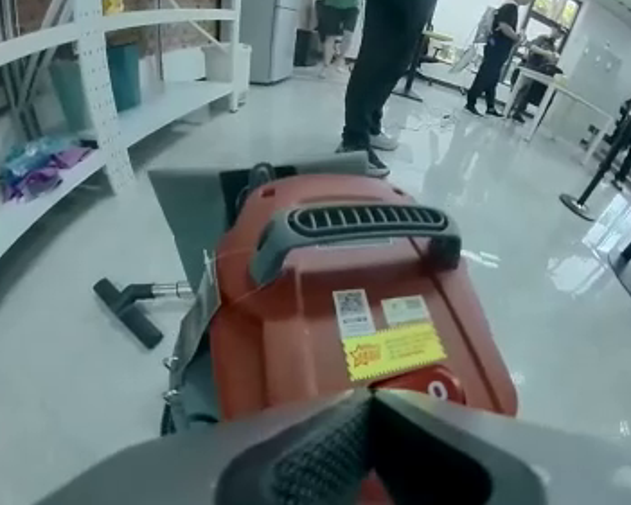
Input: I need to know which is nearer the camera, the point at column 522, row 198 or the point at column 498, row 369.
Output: point at column 498, row 369
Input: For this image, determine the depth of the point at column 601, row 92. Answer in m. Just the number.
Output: 2.77
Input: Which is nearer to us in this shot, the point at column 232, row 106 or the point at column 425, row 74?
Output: point at column 232, row 106
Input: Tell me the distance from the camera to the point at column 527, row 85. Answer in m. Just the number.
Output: 2.64
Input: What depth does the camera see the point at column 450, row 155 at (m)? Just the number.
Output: 1.51
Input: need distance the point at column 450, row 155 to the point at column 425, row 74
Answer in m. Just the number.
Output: 3.79
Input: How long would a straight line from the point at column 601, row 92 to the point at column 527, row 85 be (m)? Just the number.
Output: 2.17
